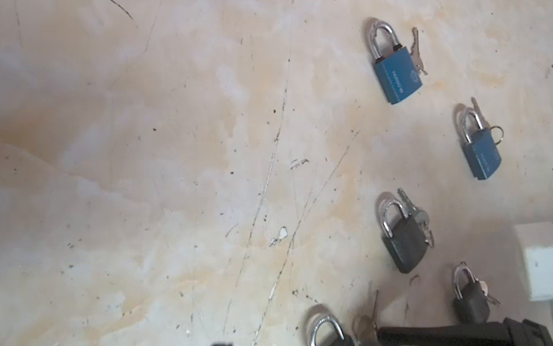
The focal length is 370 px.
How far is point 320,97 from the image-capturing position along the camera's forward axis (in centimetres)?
26.7

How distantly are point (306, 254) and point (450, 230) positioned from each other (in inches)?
6.12

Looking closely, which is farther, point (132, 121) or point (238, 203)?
point (238, 203)

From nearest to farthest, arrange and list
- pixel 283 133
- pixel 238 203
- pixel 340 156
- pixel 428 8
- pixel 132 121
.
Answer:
pixel 132 121 < pixel 238 203 < pixel 283 133 < pixel 340 156 < pixel 428 8

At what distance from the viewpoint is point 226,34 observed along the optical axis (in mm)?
235

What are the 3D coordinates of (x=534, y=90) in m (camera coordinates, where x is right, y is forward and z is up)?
(0.318, 0.440, 0.096)

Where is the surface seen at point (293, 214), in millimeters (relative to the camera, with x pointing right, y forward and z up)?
(12, 247, -25)

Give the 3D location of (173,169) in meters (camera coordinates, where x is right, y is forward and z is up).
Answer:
(-0.056, 0.210, 0.002)

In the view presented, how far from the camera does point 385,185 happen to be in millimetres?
292

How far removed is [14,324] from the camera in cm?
17.0

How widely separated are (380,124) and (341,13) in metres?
0.09

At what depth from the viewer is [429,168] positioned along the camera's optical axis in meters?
0.32

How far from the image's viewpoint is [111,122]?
0.644 feet

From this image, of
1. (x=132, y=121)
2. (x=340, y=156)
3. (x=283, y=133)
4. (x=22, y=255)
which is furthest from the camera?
(x=340, y=156)

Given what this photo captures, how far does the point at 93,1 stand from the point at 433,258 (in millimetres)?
295

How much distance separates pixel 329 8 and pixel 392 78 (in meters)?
0.07

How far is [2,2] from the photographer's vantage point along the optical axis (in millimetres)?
177

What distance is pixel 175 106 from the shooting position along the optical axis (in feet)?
0.70

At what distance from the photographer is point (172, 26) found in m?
0.22

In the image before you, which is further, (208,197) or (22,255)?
(208,197)

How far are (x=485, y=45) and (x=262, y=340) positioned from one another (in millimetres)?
362

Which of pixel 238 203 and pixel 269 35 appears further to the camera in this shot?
pixel 269 35

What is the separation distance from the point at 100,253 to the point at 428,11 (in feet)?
1.09
